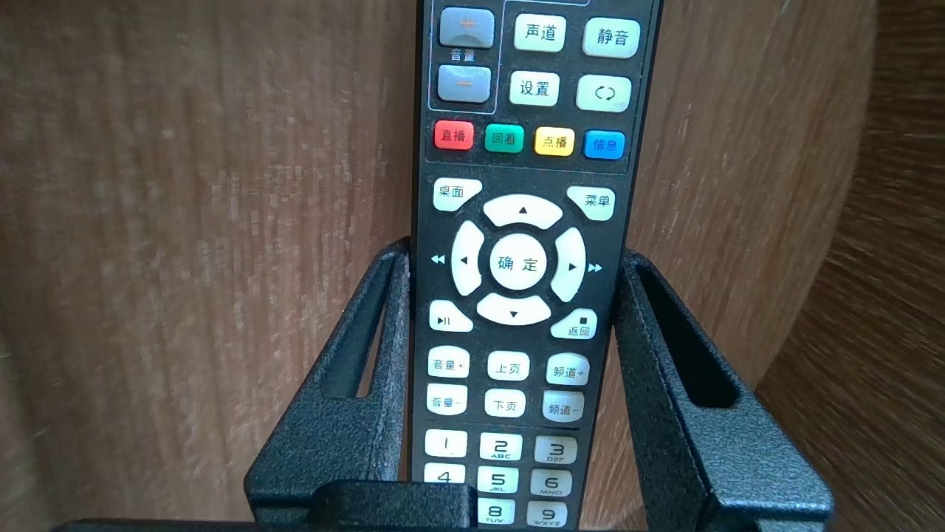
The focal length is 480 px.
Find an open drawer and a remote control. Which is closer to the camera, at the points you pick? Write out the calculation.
Open drawer: pixel (184, 258), depth: about 14.0 cm
Remote control: pixel (517, 222), depth: about 10.3 cm
Comparison: 10.3 < 14.0
Closer: remote control
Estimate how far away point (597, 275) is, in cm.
10.6
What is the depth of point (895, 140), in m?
0.131
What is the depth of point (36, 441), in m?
0.160
